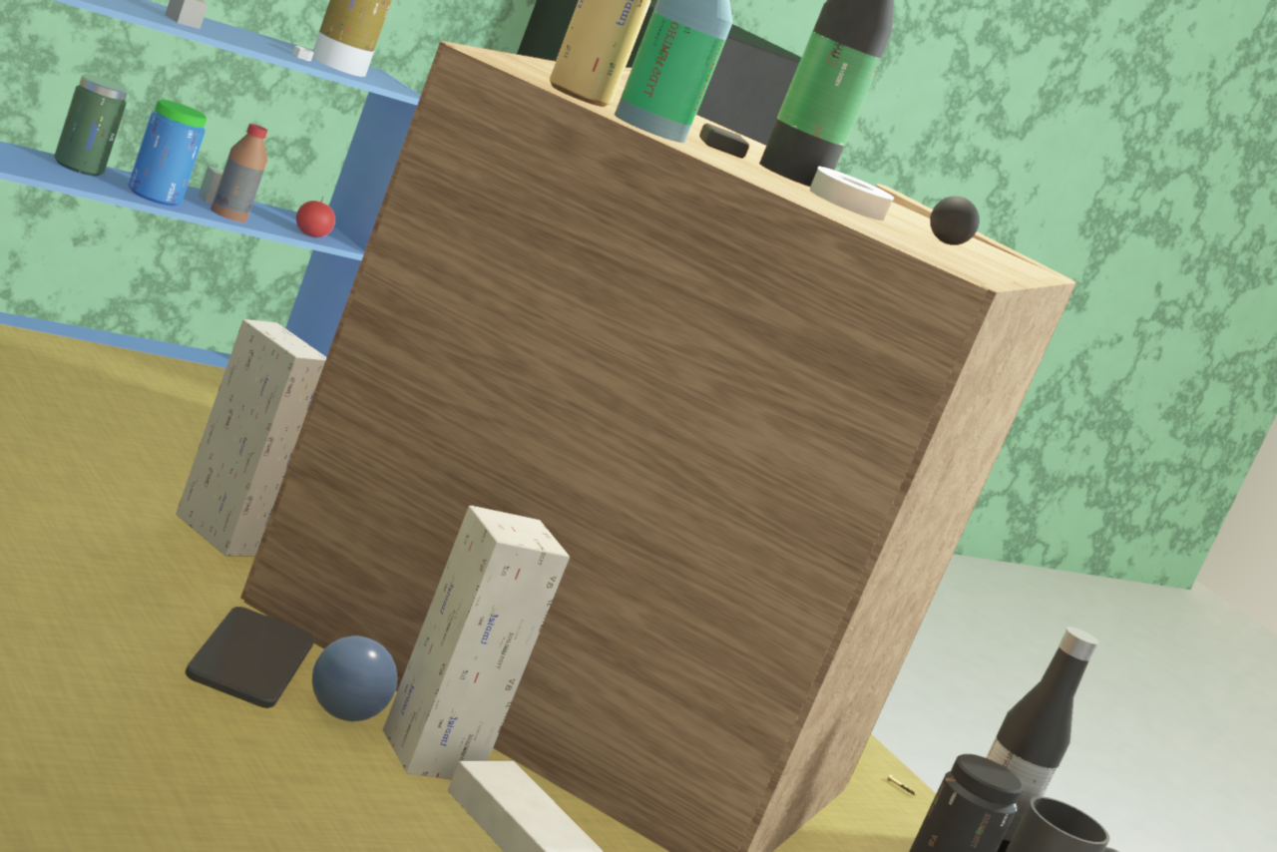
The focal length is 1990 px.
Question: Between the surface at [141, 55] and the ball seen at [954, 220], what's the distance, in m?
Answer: Around 2.78 m.

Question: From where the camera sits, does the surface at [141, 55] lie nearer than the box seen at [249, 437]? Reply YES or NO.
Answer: NO

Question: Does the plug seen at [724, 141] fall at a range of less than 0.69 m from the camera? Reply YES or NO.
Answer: NO

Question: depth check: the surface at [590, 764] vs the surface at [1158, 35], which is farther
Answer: I'd go with the surface at [1158, 35].

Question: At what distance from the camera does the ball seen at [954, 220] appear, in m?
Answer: 1.58 m, roughly.

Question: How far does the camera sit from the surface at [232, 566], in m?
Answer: Close to 1.78 m.

